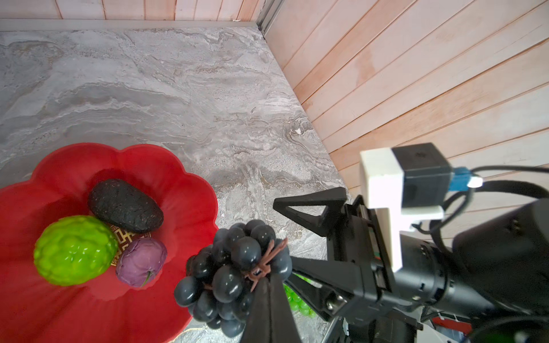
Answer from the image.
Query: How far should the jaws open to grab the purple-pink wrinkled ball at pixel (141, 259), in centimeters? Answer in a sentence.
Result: The real-world width of the purple-pink wrinkled ball at pixel (141, 259) is close to 4.8 centimeters.
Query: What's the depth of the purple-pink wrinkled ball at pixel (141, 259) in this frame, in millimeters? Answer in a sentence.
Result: The z-distance from the camera to the purple-pink wrinkled ball at pixel (141, 259) is 241 millimeters.
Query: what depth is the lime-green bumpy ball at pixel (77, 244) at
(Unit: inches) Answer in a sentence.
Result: The lime-green bumpy ball at pixel (77, 244) has a depth from the camera of 7.9 inches.
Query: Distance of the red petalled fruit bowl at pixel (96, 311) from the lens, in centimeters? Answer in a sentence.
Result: The distance between the lens and the red petalled fruit bowl at pixel (96, 311) is 23.8 centimeters.
